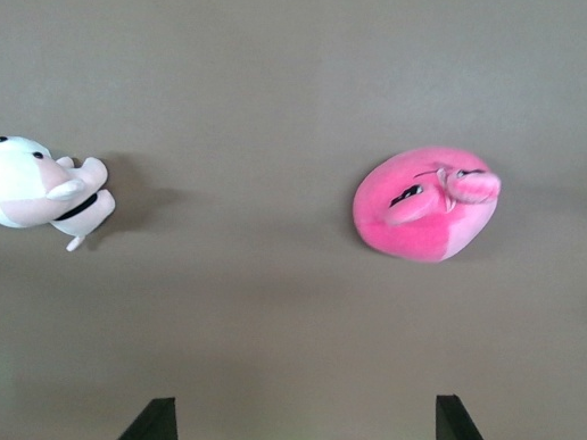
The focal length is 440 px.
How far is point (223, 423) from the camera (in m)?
0.763
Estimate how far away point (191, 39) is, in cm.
63.3
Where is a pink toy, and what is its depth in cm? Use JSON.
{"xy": [428, 200], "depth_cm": 48.9}
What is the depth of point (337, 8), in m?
0.611
